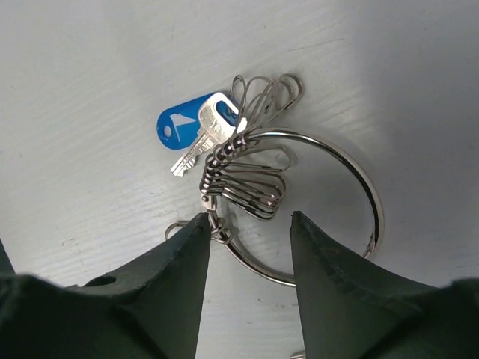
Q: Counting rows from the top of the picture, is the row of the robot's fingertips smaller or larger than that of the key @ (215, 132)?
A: larger
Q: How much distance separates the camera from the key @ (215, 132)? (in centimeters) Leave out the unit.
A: 16.2
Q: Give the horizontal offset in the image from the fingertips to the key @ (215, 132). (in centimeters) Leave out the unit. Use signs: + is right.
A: -1.7
